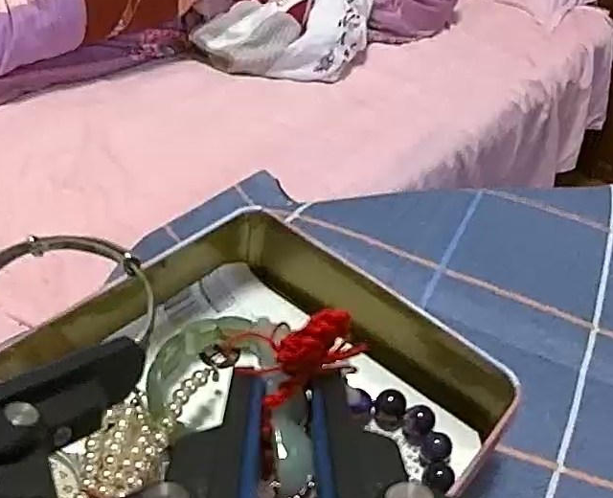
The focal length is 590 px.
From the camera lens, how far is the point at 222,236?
10.38 inches

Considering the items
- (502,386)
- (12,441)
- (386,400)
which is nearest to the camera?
(12,441)

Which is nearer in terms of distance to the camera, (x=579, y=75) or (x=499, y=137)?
(x=499, y=137)

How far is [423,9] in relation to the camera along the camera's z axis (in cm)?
104.3

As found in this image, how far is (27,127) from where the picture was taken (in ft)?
2.339

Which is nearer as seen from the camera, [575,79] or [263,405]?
[263,405]

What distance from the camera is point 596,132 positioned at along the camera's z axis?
1.463 m

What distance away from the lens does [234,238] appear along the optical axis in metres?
0.272

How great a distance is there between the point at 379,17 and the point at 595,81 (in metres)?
0.612

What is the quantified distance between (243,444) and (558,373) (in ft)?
0.724

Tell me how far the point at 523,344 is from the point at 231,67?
709 millimetres

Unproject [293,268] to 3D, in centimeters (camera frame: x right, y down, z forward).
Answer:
(-0.6, 0.9, 27.8)

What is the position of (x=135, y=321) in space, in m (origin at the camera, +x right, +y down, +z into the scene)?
(-0.075, 0.032, 0.249)

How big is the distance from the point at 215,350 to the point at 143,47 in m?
0.748

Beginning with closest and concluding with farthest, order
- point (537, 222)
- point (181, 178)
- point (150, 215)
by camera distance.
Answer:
point (537, 222), point (150, 215), point (181, 178)

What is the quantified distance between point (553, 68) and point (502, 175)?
30.6cm

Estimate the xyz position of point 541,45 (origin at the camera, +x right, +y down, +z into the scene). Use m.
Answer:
(0.497, -0.422, 1.112)

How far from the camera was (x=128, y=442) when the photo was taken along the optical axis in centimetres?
20.7

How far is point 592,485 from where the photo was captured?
21.9 centimetres

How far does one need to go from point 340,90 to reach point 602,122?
890 mm

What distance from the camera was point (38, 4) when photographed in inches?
27.82

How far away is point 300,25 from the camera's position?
859 mm
